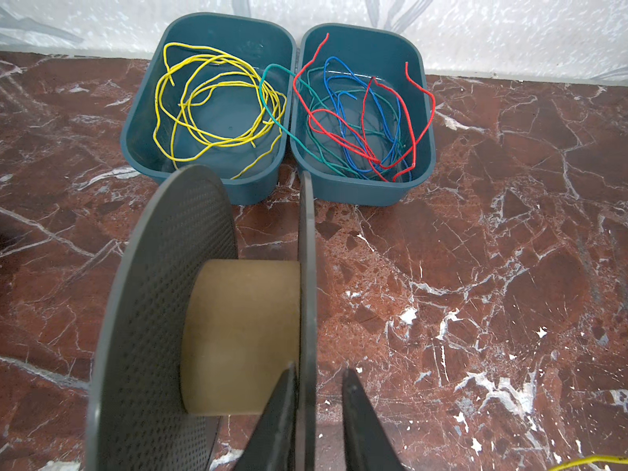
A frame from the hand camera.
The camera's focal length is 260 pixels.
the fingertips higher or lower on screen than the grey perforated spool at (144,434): Higher.
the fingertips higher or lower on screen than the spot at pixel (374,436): Higher.
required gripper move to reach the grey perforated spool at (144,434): 6 centimetres left / 2 centimetres down / 0 centimetres back.
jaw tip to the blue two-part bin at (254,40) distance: 42 centimetres.
